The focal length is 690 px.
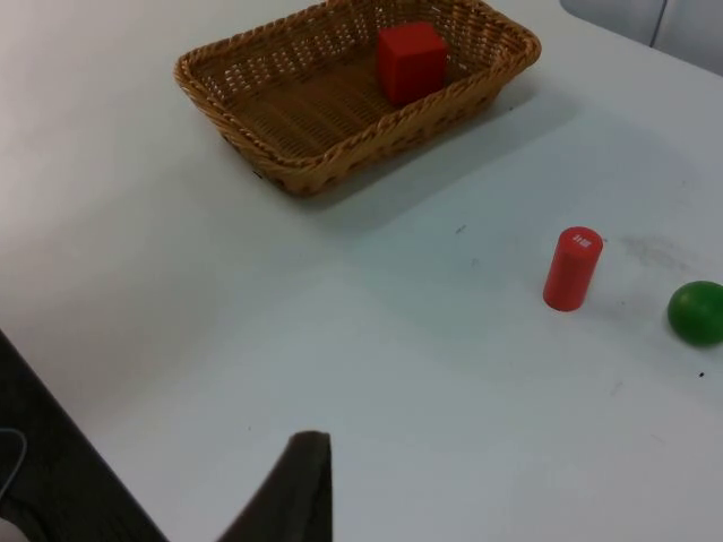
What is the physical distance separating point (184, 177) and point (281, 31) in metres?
0.165

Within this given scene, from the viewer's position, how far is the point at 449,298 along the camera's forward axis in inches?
20.02

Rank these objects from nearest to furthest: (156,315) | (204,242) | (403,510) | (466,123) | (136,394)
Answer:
(403,510), (136,394), (156,315), (204,242), (466,123)

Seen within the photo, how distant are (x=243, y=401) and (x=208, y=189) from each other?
21.6 centimetres

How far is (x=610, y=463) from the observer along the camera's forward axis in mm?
419

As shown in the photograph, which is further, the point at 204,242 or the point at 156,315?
the point at 204,242

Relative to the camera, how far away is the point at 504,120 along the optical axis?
0.658 metres

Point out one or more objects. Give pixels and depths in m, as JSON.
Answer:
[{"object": "ball", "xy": [695, 312], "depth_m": 0.461}, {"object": "basket", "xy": [372, 142], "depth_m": 0.546}, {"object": "cube", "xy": [410, 60], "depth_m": 0.610}, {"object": "cylinder", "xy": [571, 271], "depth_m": 0.470}]

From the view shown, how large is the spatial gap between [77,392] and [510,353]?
0.953ft

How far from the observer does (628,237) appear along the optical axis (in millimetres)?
552

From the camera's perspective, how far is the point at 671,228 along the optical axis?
1.834 ft

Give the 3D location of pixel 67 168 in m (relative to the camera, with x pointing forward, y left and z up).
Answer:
(0.608, 0.256, 0.089)

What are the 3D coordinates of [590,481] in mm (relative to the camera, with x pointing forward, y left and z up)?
(411, -136, -126)

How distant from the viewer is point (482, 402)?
44.8 centimetres

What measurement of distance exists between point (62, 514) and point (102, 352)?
86.2 centimetres

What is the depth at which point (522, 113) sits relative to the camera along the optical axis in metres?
0.665

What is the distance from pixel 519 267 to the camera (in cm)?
53.0

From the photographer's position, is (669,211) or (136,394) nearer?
(136,394)
